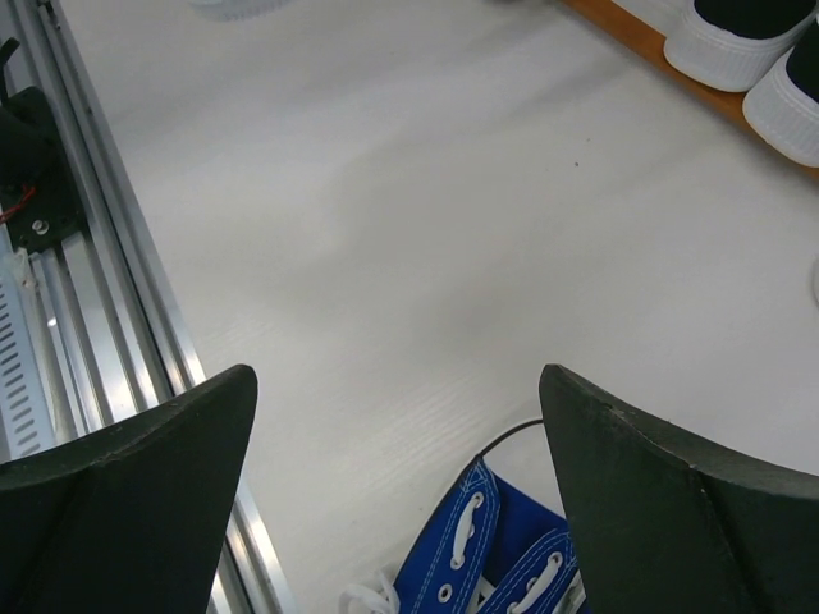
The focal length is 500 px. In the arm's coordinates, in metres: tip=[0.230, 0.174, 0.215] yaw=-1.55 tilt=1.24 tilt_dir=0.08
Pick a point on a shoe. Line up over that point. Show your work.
Shoe: at (723, 44)
Where the gripper would land: (449, 447)
Error right in the image ≈ 0.191 m
Error up in the image ≈ 0.245 m
Image right, in the arm's axes = (cos(yaw), sin(yaw)) = (cos(-1.55), sin(-1.55)) = (0.021, -1.000)
Image up, in the arm's axes = (-sin(yaw), cos(yaw)) = (1.000, 0.021)
Move = error right × image right + error up × image up = 0.191 × (0.021, -1.000) + 0.245 × (1.000, 0.021) = (0.249, -0.186) m
Goal = tip + move = (0.230, 0.174) + (0.249, -0.186) = (0.479, -0.012) m
Distance to move = √(0.249² + (-0.186)²) = 0.311 m
Lined up before the move (within 0.02 m)? 0.311 ≥ 0.02, so no
